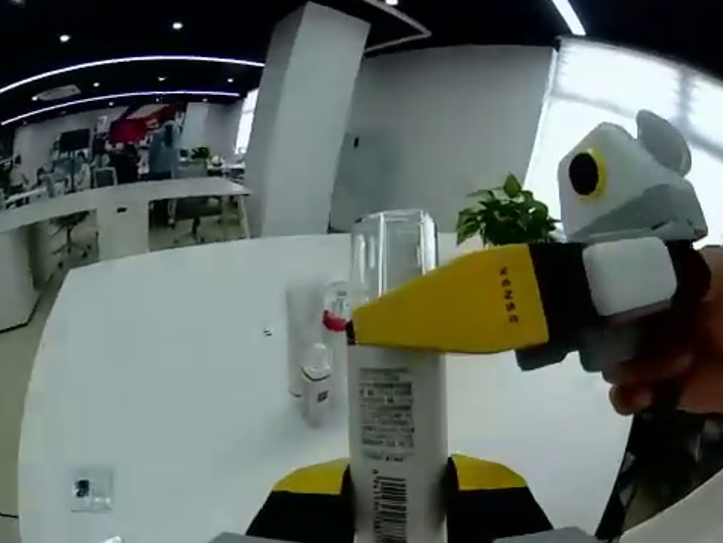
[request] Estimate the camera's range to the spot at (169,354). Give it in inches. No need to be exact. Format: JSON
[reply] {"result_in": 17}
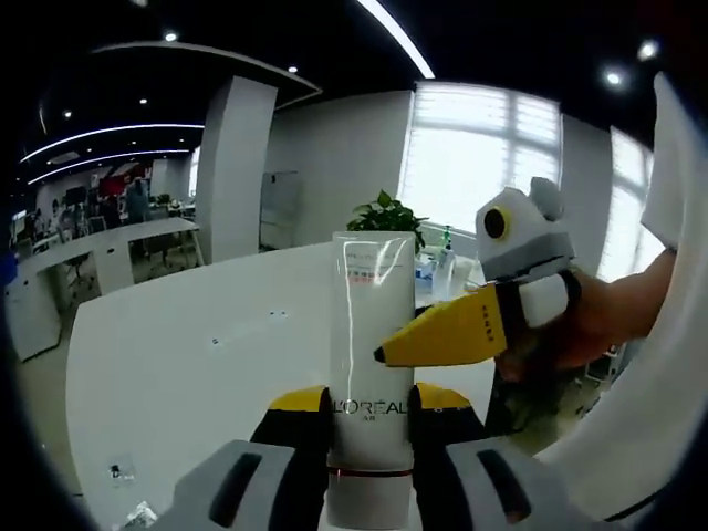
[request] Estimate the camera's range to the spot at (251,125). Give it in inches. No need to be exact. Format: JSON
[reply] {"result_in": 82}
